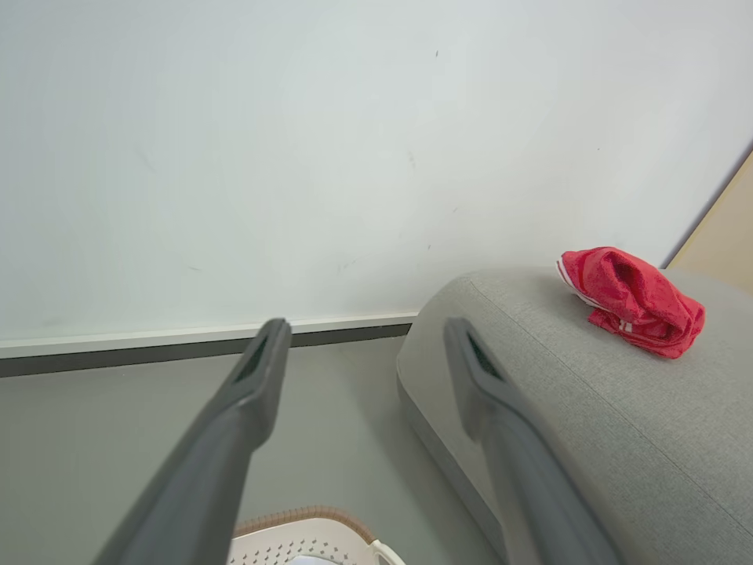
| required jaw opening for the red garment (centimetres) | 9.8 |
| object length the red garment (centimetres) | 18.4 |
